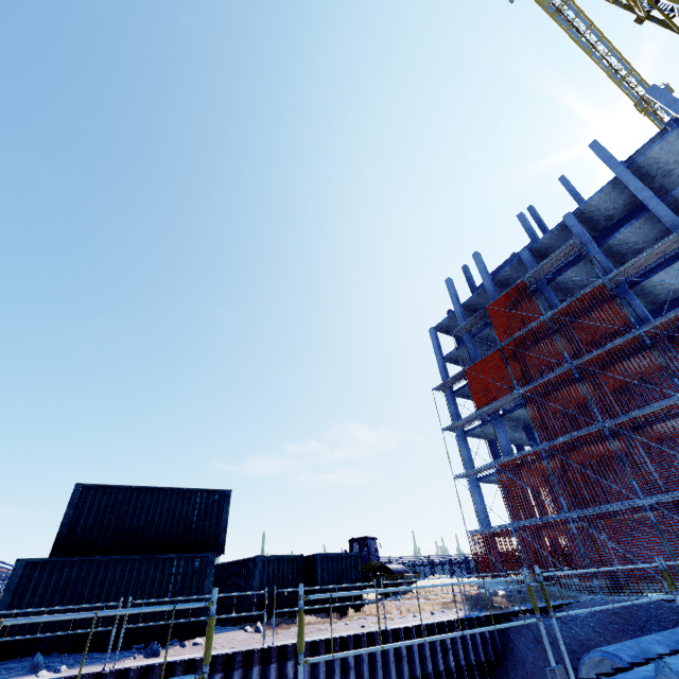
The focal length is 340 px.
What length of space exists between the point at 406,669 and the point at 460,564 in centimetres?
2157

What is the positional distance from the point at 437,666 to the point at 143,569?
10690 millimetres

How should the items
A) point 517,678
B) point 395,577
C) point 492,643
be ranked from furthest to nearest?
1. point 395,577
2. point 492,643
3. point 517,678

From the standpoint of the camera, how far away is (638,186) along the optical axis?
2253cm

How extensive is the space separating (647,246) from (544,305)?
747 cm

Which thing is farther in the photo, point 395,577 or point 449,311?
point 449,311

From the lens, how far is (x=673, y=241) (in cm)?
1911

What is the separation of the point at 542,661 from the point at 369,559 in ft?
34.4

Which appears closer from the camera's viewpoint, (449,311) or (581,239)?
(581,239)

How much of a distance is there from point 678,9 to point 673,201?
13949 millimetres

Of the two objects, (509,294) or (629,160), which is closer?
(509,294)

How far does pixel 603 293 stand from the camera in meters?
21.0

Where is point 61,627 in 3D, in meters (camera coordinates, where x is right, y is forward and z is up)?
(-8.57, 10.45, -8.87)

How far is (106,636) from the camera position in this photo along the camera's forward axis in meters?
10.8

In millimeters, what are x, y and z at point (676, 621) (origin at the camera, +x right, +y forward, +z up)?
(12767, 12867, -10676)

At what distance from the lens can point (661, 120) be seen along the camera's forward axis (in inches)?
1790

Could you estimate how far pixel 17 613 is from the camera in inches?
402

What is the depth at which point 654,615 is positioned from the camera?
13711 millimetres

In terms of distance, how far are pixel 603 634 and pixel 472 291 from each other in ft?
103

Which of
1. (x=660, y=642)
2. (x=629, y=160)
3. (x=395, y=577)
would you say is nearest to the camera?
(x=660, y=642)

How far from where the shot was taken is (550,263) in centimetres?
2545

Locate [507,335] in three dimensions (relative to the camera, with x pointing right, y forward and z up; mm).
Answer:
(13079, 26406, 289)

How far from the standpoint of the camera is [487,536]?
24.0 m
